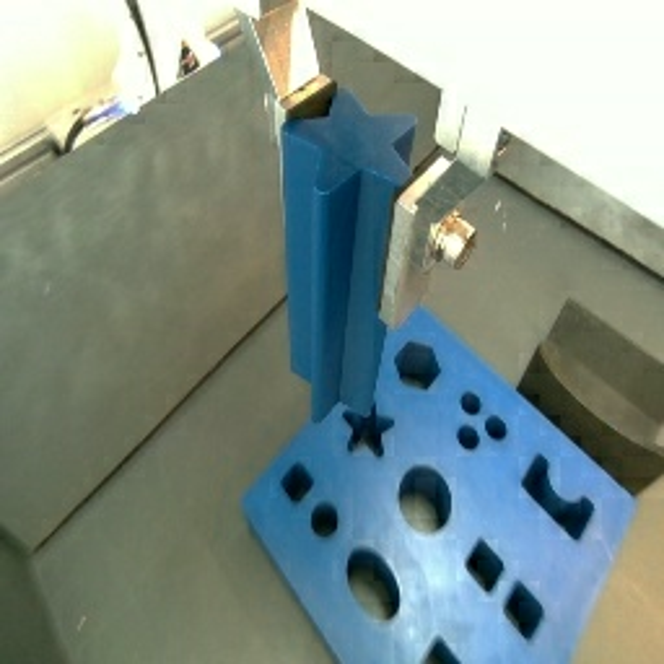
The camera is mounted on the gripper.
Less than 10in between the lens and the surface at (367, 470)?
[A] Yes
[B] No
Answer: [B] No
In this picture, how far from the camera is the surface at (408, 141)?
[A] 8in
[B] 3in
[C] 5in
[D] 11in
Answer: [C] 5in
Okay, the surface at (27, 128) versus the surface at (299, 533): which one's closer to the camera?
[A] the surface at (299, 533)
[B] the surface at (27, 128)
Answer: [A] the surface at (299, 533)
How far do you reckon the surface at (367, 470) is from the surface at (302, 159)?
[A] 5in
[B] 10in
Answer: [B] 10in
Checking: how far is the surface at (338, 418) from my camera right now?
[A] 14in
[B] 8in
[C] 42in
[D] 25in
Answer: [A] 14in
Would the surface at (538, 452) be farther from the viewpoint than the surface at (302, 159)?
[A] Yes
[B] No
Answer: [A] Yes
